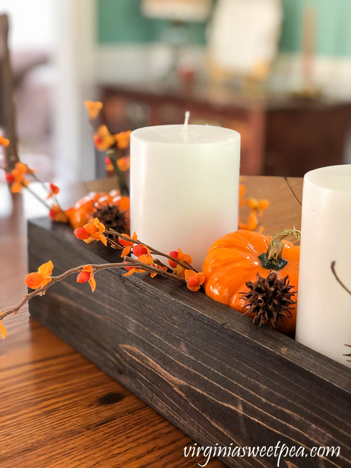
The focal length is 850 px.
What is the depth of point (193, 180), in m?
0.568
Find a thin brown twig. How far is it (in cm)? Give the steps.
Position in the image: (152, 250)
Edge pixels: (105, 231), (198, 272)
Span in pixels = √((198 - 105)² + (272 - 231)²) = 102 px
Real span ≈ 6.6 cm
Depth = focal length × real span / span in pixels = 850 × 6.6 / 102 = 55.0 cm
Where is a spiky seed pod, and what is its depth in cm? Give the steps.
Position in the image: (269, 299)
Edge pixels: (264, 324), (274, 271)
Span in pixels = √((274 - 264)² + (324 - 271)²) = 54 px
Real span ≈ 3.3 cm
Depth = focal length × real span / span in pixels = 850 × 3.3 / 54 = 51.9 cm
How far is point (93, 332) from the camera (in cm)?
63.9
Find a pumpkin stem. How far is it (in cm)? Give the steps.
Position in the image: (277, 250)
Edge pixels: (265, 268), (294, 228)
Span in pixels = √((294 - 265)² + (268 - 228)²) = 49 px
Real span ≈ 3.2 cm
Depth = focal length × real span / span in pixels = 850 × 3.2 / 49 = 55.5 cm
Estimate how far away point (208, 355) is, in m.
0.527
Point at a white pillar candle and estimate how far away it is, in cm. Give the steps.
Position in the image: (183, 186)
Edge pixels: (187, 115), (193, 265)
Span in pixels = √((193 - 187)² + (265 - 115)²) = 150 px
Real span ≈ 10.2 cm
Depth = focal length × real span / span in pixels = 850 × 10.2 / 150 = 57.8 cm
